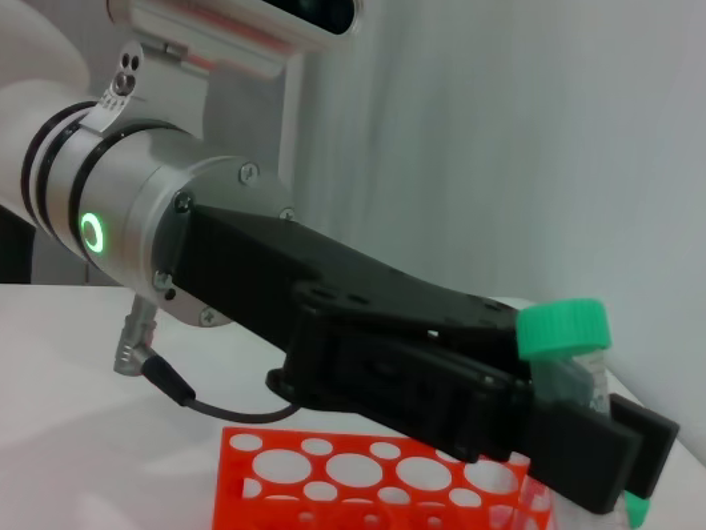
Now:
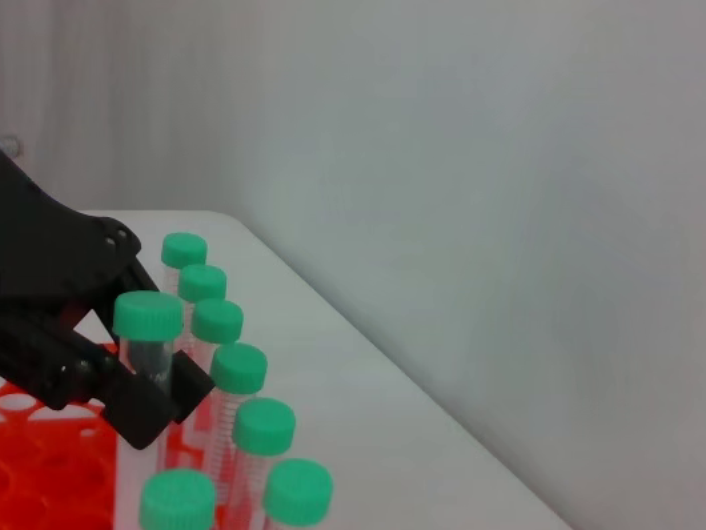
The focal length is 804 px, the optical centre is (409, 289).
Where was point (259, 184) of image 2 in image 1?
[573, 271]
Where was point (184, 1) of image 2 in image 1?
[509, 93]
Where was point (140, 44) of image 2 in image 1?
[460, 129]
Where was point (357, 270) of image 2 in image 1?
[681, 373]
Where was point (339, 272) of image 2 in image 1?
[658, 371]
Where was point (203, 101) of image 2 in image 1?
[519, 187]
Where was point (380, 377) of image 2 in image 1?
out of view
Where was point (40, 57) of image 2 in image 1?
[360, 133]
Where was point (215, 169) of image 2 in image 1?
[526, 252]
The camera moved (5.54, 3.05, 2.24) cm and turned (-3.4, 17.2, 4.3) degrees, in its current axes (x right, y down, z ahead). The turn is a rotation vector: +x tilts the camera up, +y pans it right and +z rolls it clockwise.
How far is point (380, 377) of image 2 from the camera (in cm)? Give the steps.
Match in image 1: out of view, so can't triangulate
Depth by eye ≈ 54.5 cm
